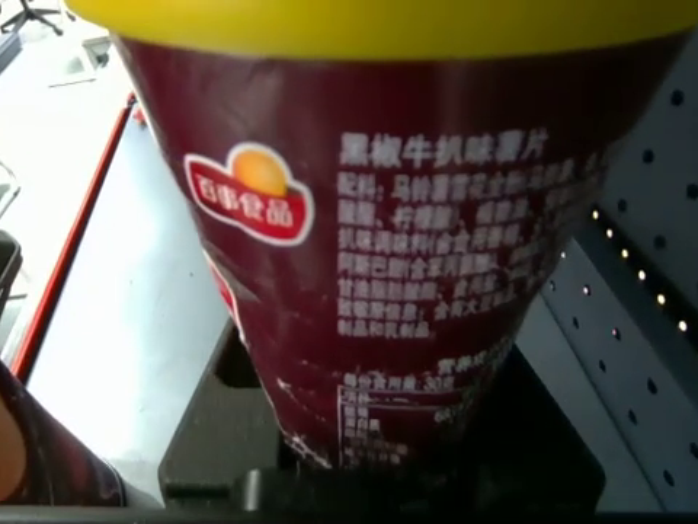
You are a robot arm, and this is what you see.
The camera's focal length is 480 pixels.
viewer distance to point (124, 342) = 9.4 inches
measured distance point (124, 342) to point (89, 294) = 1.8 inches
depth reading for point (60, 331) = 9.6 inches
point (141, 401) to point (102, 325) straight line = 2.2 inches
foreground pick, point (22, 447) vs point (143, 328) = Point (22, 447)
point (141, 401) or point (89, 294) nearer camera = Point (141, 401)
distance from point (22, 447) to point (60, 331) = 4.2 inches
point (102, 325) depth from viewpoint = 9.7 inches
